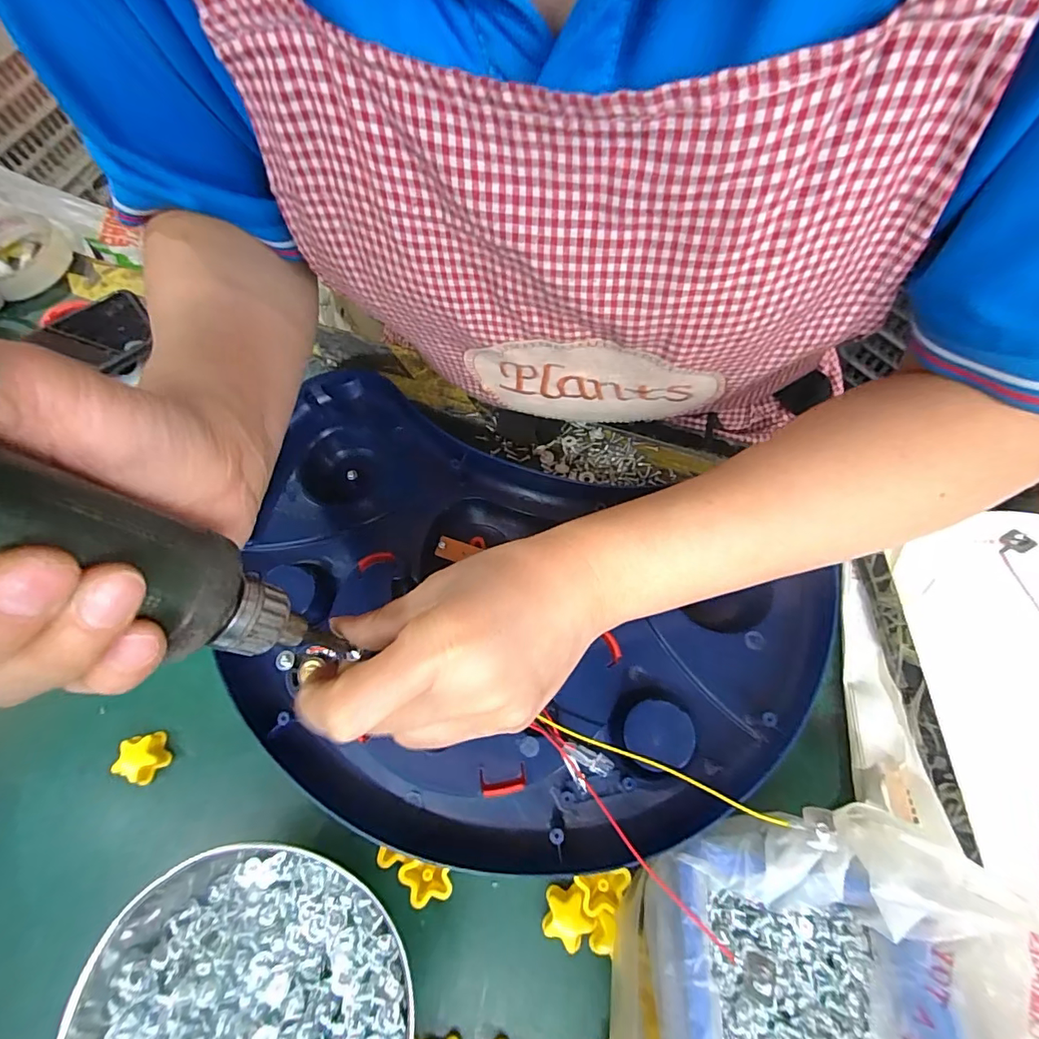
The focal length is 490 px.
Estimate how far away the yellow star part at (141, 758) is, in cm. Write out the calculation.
Endpoints: (114, 761), (172, 760)
Physical size ≈ 3.3 cm
Size in pixels = √((172 - 114)² + (761 - 760)²) = 58 px
Distance = focal length × physical size / size in pixels = 490 × 3.3 / 58 = 27.9 cm
